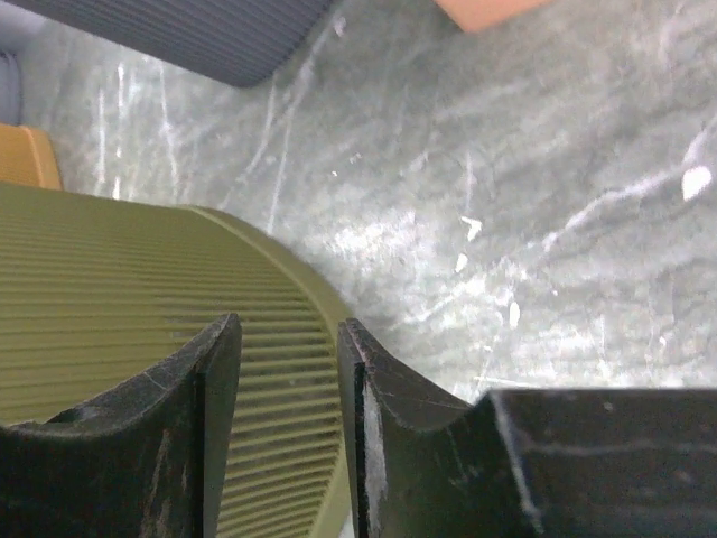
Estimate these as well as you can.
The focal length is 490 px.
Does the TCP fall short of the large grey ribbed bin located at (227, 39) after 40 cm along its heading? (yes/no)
no
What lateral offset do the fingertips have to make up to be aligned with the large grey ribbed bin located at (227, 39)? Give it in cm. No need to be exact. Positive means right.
-4
